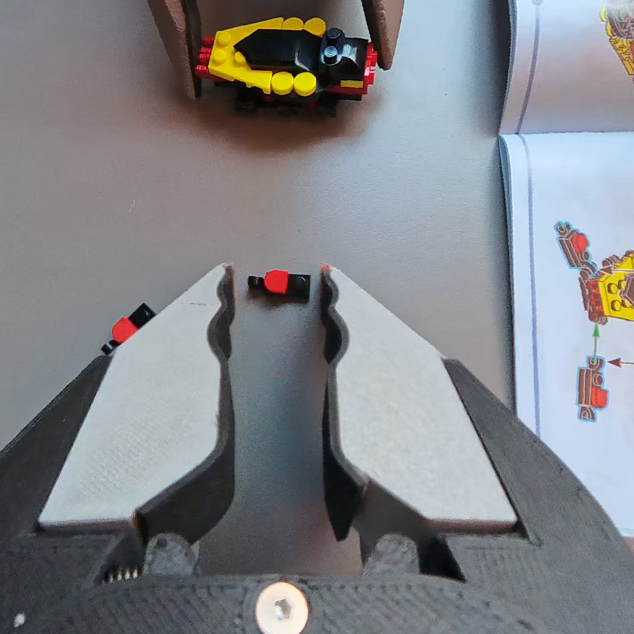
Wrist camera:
- Camera distance of the spot at (202,312)? Report lengths in centimeters. Number only.
= 10.7
- Camera distance of the spot at (377,178)? Report lengths in centimeters. Number only.
= 16.6
- Camera distance of the spot at (304,575)? Report lengths in centimeters. Number only.
= 13.6
- Camera distance of the spot at (522,185)? Report lengths in centimeters. Number only.
= 15.6
- Camera distance of the spot at (295,489)? Report lengths in centimeters. Number only.
= 14.1
- Camera distance of the spot at (597,407)? Report lengths in centimeters. Number only.
= 14.5
- Depth of the spot at (524,613) from the viewer? Report lengths in centimeters. Number only.
= 5.6
